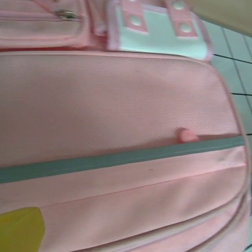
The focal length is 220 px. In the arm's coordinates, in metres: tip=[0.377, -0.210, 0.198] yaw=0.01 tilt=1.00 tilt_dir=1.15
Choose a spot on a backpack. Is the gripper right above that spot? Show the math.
Backpack: pixel (108, 113)
Where the gripper would land: (95, 223)
Offset right in the picture ≈ 0.001 m
Offset up in the picture ≈ 0.078 m
Picture right, in the arm's axes = (cos(yaw), sin(yaw)) = (cos(0.01), sin(0.01)) = (1.000, 0.010)
Picture up, in the arm's axes = (-sin(yaw), cos(yaw)) = (-0.010, 1.000)
Move = offset right * picture right + offset up * picture up = 0.001 * (1.000, 0.010) + 0.078 * (-0.010, 1.000) = (0.000, 0.078) m
Target = tip + move = (0.377, -0.210) + (0.000, 0.078) = (0.377, -0.132) m
Length of the move = sqrt(0.000^2 + 0.078^2) = 0.078 m
Lined up (within 0.02 m)? 0.078 >= 0.02, so no
